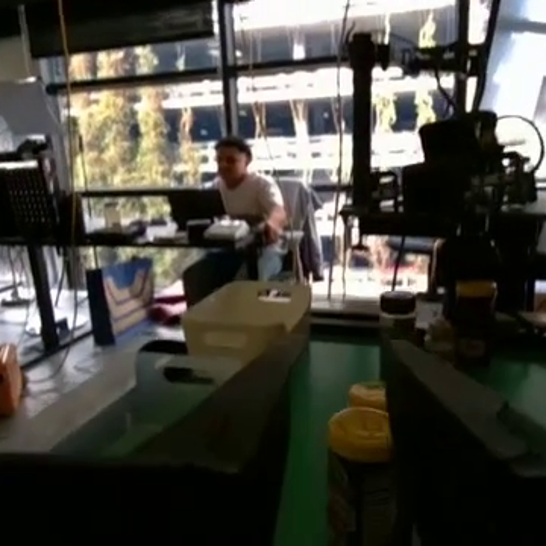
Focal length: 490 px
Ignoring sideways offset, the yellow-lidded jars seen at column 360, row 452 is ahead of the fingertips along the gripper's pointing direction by 14.7 centimetres.
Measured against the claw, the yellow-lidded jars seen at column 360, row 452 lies right.
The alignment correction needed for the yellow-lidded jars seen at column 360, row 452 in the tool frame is 2.8 centimetres to the right and 14.5 centimetres down.
